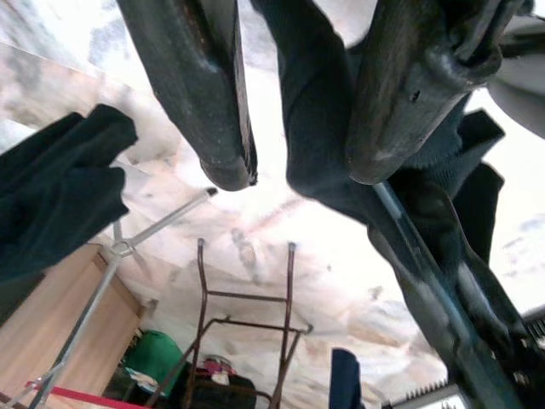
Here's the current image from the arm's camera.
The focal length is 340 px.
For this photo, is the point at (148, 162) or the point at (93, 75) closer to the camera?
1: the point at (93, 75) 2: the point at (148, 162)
1
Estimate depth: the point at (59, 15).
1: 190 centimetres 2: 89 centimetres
2
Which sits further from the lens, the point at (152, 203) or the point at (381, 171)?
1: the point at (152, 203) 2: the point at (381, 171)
1
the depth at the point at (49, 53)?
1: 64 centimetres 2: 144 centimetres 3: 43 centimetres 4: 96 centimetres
4
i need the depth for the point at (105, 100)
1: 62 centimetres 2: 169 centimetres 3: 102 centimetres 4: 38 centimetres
3
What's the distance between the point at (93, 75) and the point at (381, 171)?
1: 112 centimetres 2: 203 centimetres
1
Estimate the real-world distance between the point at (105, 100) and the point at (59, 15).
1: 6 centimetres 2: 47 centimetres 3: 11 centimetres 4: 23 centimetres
4
